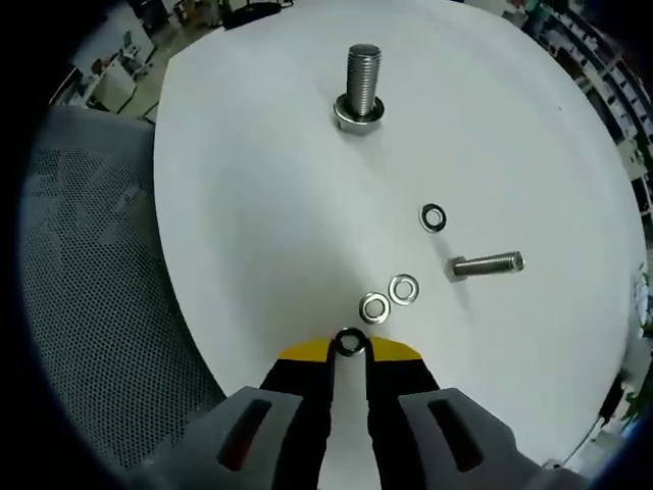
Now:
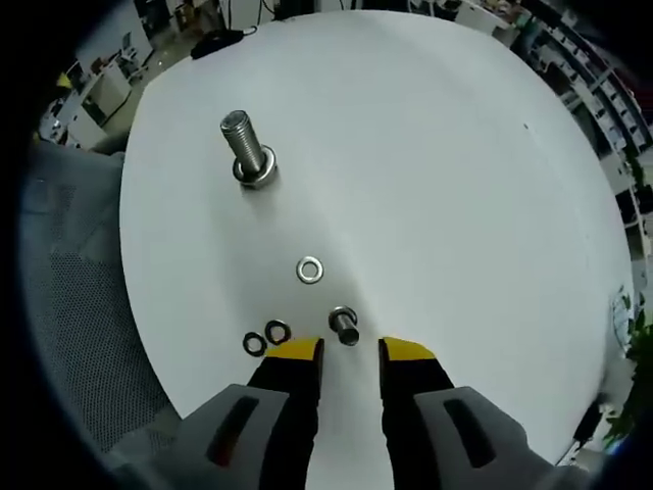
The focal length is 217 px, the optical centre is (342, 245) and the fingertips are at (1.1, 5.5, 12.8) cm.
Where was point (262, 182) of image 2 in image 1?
[368, 127]
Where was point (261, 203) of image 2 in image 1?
[366, 149]
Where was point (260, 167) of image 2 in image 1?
[370, 111]
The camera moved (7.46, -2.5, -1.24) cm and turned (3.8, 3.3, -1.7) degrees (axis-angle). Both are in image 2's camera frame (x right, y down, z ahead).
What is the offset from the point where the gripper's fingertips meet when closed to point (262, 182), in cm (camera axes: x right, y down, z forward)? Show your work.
Same point in image 1: (368, 127)
Lens distortion: too large to triangulate
Depth ≈ 15.5 cm
Right of the camera ≈ -6.2 cm
Down from the camera ≈ -4.9 cm
From the fingertips = (right, down, depth) − fingertips = (-6.2, -4.9, 15.5) − (1.1, 5.5, 12.8) = (-7.3, -10.4, 2.7) cm
Between the fingers? no
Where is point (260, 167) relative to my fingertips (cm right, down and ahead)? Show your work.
Same point in image 1: (370, 111)
Lens distortion: too large to triangulate
Depth ≈ 14.9 cm
Right of the camera ≈ -6.2 cm
Down from the camera ≈ -5.9 cm
From the fingertips = (right, down, depth) − fingertips = (-6.2, -5.9, 14.9) − (1.1, 5.5, 12.8) = (-7.3, -11.4, 2.1) cm
Between the fingers? no
